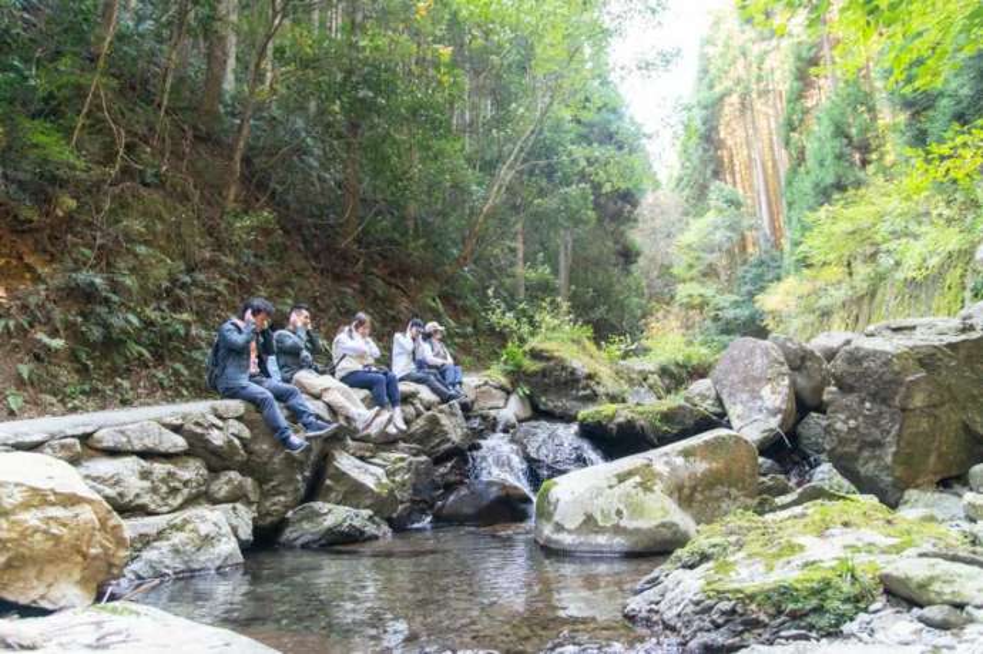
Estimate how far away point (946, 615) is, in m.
3.164
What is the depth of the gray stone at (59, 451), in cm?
613.7
